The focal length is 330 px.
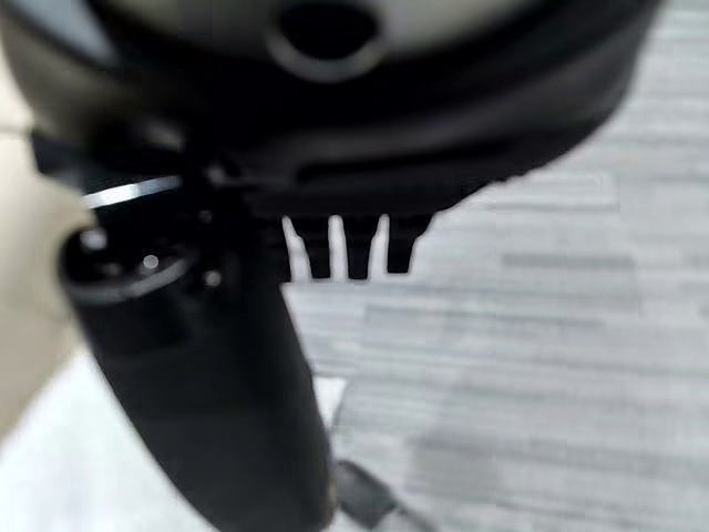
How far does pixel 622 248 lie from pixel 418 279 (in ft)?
1.26

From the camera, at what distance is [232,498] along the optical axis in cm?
9.6

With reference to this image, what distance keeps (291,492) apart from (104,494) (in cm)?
37.7

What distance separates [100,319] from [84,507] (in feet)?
1.38

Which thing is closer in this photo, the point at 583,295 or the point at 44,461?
the point at 44,461

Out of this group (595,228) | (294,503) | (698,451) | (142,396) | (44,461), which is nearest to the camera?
(142,396)

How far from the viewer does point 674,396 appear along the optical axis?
0.52 meters

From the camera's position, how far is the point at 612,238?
642 mm

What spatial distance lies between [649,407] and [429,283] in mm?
390

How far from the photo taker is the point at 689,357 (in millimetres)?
540

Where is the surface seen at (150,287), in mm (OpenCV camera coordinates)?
(-37, 2, 60)

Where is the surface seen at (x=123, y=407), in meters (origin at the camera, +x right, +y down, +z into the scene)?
(-0.051, 0.029, 0.073)

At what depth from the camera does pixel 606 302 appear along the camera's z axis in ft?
1.95

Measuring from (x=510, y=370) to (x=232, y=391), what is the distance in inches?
22.97

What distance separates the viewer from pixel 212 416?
0.08 m

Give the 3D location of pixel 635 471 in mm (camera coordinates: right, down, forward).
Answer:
(413, 286, 485)

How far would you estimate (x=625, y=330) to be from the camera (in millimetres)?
571

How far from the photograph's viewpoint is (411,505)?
19.64 inches

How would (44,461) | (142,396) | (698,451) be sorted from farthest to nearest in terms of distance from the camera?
1. (698,451)
2. (44,461)
3. (142,396)

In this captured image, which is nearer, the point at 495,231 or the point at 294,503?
the point at 294,503

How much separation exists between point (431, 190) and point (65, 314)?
0.53 m

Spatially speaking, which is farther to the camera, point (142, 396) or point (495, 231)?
point (495, 231)

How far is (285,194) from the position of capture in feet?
0.22
